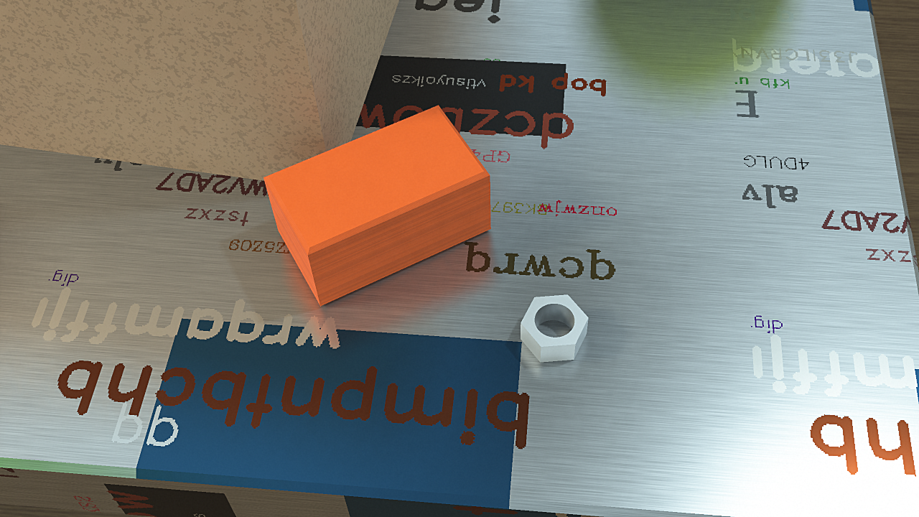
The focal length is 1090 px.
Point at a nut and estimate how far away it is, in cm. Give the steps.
Location: (557, 312)
Edge pixels: (520, 331), (586, 325)
Size in pixels = sqrt((586 - 520)^2 + (331 - 325)^2) = 66 px
Real size: about 1.8 cm
Depth = focal length * real size / size in pixels = 1090 * 1.8 / 66 = 29.7 cm
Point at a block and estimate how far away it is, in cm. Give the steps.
Location: (380, 203)
Edge pixels: (286, 244), (477, 157)
Size in pixels = sqrt((477 - 286)^2 + (244 - 157)^2) = 210 px
Real size: about 5.9 cm
Depth = focal length * real size / size in pixels = 1090 * 5.9 / 210 = 30.6 cm
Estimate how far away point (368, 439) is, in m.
0.286
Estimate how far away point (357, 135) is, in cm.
34.9
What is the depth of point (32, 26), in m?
0.303
